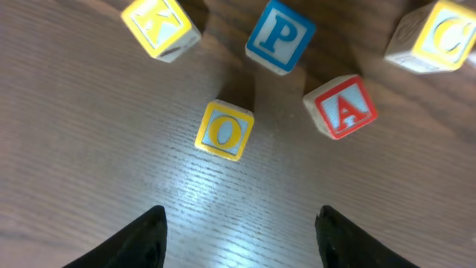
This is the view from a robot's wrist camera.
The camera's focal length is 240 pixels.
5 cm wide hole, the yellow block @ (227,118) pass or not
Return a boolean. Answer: True
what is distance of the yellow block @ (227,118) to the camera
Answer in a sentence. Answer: It's 14.6 cm away.
